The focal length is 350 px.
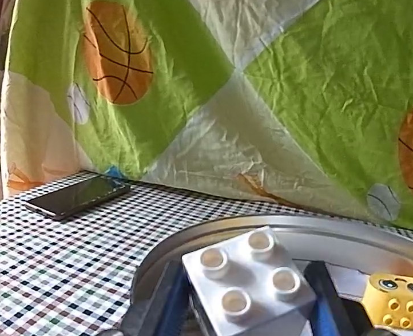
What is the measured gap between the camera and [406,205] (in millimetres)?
479

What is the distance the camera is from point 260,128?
51.6 cm

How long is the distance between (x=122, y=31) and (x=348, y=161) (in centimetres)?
39.8

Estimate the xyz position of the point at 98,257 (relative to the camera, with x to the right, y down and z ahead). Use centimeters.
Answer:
(-10.9, 8.7, 33.1)

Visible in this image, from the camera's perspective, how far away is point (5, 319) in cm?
21.3

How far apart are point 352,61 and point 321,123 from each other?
101 mm

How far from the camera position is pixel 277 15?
453mm

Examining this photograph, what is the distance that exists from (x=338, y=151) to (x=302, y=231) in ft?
0.695

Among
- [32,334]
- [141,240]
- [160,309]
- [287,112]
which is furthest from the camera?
[287,112]

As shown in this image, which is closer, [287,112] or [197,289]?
[197,289]

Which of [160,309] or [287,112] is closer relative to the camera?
[160,309]

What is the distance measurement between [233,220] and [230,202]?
244 mm

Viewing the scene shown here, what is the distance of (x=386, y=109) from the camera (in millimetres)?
444

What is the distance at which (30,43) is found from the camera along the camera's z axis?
1.759 ft

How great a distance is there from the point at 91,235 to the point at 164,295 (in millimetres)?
304

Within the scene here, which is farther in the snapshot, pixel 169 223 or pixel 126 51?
pixel 126 51

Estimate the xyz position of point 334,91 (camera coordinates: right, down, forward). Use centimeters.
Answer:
(17.7, -11.0, 45.8)

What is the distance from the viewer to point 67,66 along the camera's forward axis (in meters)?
0.548

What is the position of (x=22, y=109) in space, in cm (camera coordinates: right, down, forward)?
(-33.2, -10.6, 56.4)

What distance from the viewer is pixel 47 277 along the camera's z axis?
28.0cm

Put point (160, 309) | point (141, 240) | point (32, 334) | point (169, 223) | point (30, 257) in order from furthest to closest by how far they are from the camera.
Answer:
point (169, 223) → point (141, 240) → point (30, 257) → point (32, 334) → point (160, 309)

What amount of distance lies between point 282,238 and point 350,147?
0.227 m

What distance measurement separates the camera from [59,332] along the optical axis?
0.708 ft
